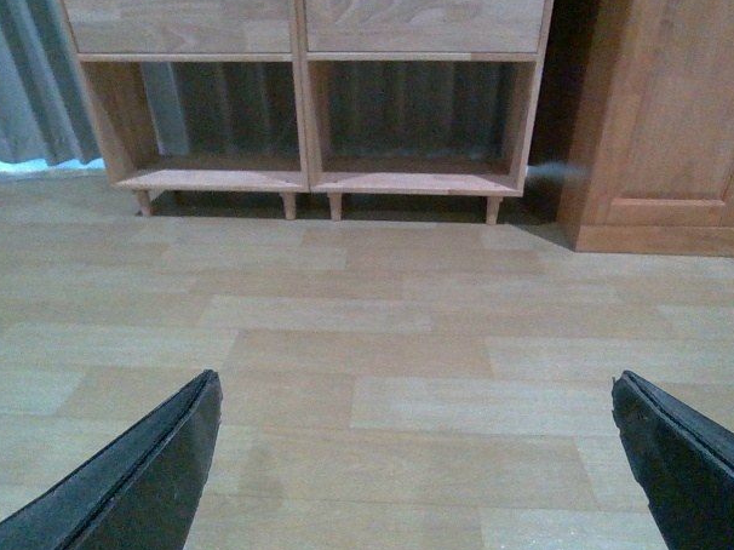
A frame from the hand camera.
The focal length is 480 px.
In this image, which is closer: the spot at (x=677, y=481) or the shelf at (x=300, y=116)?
The spot at (x=677, y=481)

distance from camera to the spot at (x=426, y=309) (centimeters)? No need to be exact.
101 cm

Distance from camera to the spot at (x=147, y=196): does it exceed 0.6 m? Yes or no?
Yes

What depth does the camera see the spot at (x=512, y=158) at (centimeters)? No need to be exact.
134 cm

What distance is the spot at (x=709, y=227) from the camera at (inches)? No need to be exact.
46 in

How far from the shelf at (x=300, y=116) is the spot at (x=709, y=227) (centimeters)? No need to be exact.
107 cm

